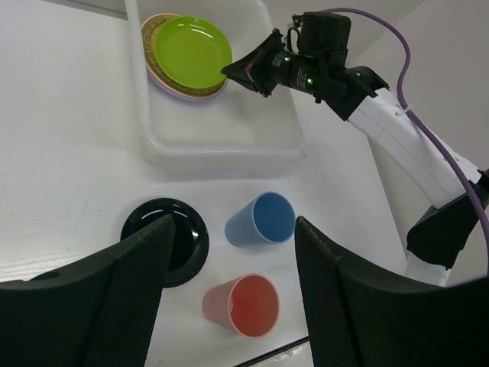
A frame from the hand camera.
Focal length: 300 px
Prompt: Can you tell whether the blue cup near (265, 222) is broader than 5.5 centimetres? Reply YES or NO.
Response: YES

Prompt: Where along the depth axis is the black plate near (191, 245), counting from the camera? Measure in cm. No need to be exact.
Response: about 53 centimetres

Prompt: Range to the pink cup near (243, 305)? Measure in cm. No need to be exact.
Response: about 51 centimetres

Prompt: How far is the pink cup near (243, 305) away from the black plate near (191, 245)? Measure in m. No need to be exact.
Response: about 0.14 metres

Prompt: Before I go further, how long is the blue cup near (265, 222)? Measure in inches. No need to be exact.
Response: about 5 inches

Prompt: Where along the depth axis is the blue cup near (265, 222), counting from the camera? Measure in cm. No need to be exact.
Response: about 55 centimetres

